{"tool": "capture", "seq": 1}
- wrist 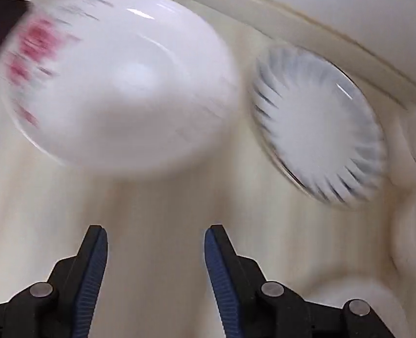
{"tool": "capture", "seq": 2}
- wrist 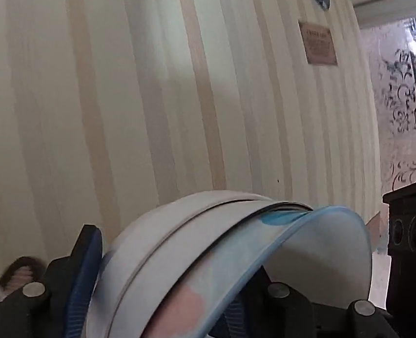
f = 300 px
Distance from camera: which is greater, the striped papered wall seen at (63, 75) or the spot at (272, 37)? The spot at (272, 37) is farther.
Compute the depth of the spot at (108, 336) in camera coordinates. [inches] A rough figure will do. It's 3 in away.
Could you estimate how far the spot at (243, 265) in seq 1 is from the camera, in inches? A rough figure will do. Close to 3 in.
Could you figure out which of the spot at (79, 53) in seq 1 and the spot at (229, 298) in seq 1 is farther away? The spot at (79, 53) in seq 1 is deeper.
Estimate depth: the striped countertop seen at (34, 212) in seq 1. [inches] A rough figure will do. Depth: 8 in.
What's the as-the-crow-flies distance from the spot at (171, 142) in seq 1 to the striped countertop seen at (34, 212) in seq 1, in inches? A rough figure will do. Estimated: 5 in.
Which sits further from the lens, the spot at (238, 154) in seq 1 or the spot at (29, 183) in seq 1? Probably the spot at (238, 154) in seq 1.
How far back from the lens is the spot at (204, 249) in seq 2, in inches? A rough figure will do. The depth is 3 in.
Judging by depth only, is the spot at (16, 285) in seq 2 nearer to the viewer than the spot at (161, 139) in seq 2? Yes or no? Yes
